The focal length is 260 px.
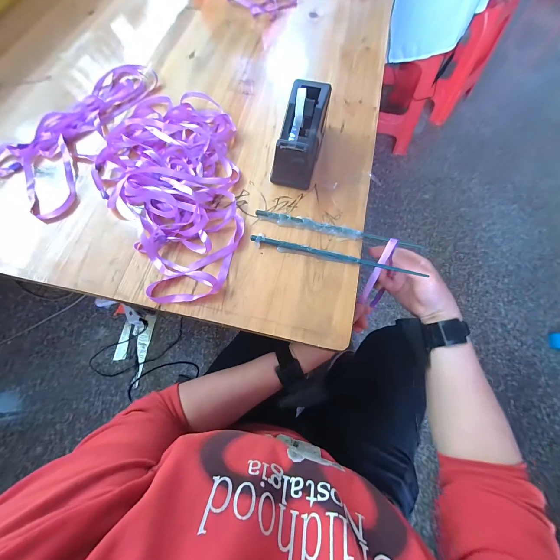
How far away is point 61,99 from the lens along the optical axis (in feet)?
1.636

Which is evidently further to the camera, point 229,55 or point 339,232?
point 229,55

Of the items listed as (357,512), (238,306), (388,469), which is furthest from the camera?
(388,469)

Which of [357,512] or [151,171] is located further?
[151,171]

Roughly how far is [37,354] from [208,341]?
63.9cm

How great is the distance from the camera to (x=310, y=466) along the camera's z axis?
253 millimetres

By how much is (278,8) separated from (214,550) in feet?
2.964

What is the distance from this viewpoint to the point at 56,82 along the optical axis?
19.49 inches

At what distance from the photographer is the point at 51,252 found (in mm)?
371

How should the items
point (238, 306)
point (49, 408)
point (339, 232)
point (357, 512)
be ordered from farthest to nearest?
point (49, 408) → point (339, 232) → point (238, 306) → point (357, 512)

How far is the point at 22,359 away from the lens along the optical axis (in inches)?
38.22

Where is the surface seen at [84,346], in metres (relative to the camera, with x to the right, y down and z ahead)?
(-0.766, 0.261, 1.001)

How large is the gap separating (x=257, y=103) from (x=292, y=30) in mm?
240

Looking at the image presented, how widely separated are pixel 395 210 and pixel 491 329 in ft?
2.131

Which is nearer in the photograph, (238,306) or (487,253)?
(238,306)

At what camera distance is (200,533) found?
0.174 meters

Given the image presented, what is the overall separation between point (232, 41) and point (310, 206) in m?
0.451

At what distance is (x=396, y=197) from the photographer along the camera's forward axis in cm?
127.1

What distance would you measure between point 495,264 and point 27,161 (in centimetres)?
153.4

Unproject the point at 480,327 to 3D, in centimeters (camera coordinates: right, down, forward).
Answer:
(81.4, 19.5, 104.1)

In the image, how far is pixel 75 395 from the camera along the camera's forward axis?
94.0 centimetres

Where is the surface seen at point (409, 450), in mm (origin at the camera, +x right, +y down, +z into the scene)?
(228, 300, 451)

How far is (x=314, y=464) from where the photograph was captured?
256mm
